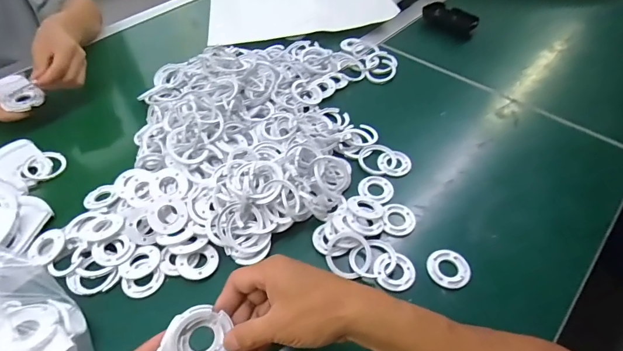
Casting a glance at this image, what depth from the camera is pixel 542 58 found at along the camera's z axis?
1.221 m

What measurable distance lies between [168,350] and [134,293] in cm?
12.4

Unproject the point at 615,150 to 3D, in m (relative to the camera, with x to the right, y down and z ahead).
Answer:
(0.425, -0.035, 0.521)

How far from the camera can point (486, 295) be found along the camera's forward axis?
0.387 m

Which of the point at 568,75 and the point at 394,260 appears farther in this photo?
the point at 568,75

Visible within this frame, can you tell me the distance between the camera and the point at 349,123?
551 mm

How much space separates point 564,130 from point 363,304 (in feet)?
1.496

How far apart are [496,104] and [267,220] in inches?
16.86

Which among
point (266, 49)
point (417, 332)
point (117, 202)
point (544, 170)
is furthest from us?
point (266, 49)

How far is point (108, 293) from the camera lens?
0.398 metres

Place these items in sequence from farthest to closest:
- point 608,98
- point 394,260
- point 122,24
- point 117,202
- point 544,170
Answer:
1. point 608,98
2. point 122,24
3. point 544,170
4. point 117,202
5. point 394,260

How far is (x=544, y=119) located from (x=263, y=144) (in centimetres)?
42.9

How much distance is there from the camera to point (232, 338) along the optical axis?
31.0cm

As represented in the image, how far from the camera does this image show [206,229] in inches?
16.71

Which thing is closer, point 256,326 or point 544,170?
point 256,326

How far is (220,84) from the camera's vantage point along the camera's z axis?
21.01 inches

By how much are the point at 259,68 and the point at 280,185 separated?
0.246m

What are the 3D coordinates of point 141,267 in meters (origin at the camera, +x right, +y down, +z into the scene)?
(-0.188, 0.102, 0.412)

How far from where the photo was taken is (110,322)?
14.77 inches

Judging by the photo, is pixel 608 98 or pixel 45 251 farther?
pixel 608 98

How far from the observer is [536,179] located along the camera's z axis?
515 millimetres

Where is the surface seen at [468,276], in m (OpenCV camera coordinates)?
(0.168, 0.108, 0.399)

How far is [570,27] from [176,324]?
1.250m
